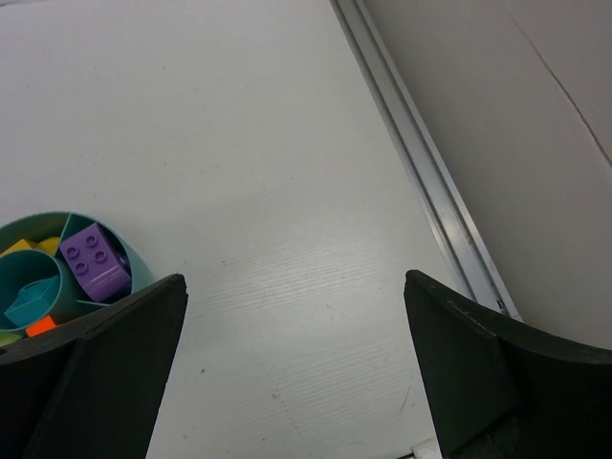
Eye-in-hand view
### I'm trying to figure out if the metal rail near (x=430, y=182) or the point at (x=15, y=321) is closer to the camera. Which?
point at (x=15, y=321)

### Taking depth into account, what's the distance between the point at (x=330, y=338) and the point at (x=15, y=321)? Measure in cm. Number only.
26.9

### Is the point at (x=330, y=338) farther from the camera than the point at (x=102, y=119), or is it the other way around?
point at (x=102, y=119)

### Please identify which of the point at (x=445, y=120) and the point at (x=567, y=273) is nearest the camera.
point at (x=567, y=273)

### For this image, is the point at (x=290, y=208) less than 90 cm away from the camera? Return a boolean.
true

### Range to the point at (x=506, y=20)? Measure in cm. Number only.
37.5

